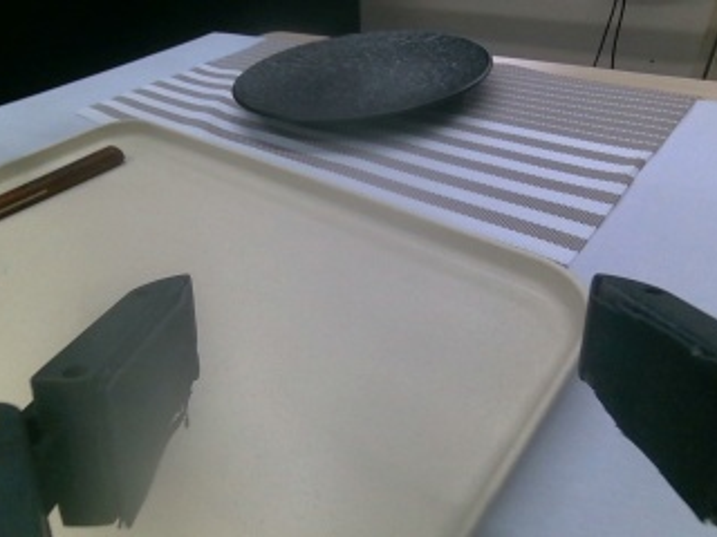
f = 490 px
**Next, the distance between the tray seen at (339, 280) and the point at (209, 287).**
0.061 m

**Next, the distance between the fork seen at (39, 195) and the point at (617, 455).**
0.343 m

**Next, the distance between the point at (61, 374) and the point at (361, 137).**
0.301 m

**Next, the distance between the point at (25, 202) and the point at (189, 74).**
0.255 m

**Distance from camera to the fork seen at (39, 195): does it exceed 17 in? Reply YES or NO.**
NO

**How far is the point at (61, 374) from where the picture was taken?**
0.062 m

